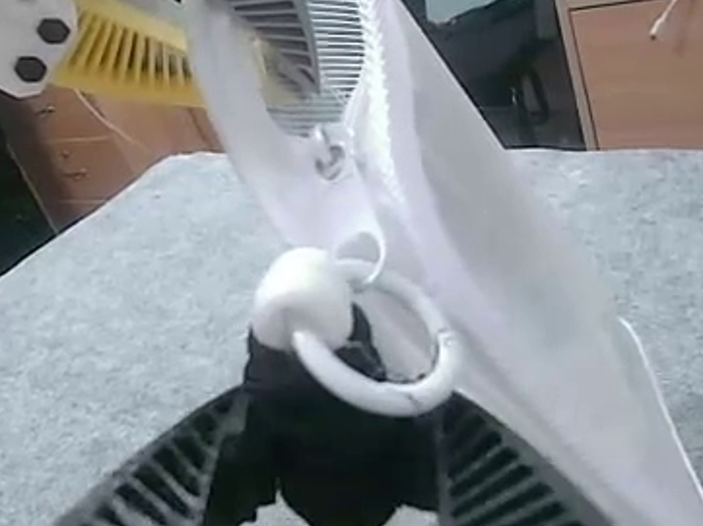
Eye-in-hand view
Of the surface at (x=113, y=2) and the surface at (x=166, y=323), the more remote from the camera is the surface at (x=166, y=323).
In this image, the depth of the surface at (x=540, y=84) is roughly 1642 millimetres.
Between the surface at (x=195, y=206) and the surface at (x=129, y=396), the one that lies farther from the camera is the surface at (x=195, y=206).
